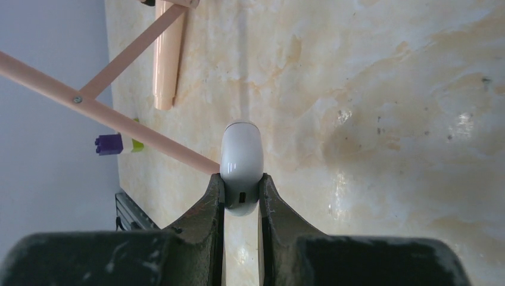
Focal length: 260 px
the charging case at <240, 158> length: 0.049 m
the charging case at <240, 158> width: 0.021 m
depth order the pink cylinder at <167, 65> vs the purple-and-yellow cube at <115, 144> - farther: the purple-and-yellow cube
